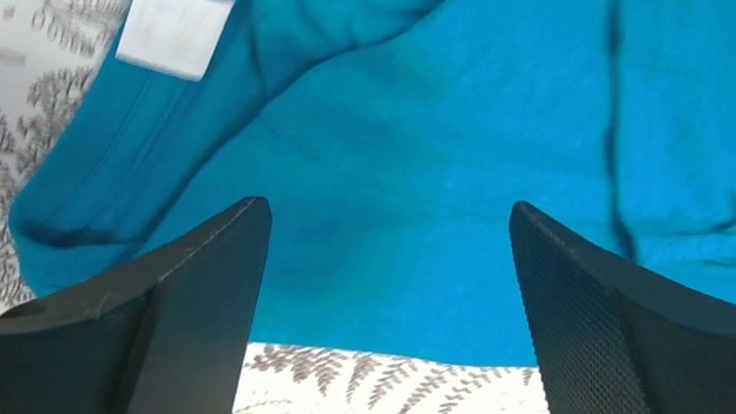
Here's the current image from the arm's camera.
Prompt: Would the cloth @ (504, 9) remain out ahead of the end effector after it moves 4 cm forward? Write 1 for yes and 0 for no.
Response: 1

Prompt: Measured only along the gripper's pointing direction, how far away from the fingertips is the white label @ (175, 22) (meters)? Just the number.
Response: 0.038

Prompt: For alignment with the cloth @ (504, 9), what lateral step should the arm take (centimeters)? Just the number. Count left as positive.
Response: -3.7

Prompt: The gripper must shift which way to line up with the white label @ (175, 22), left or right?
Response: left

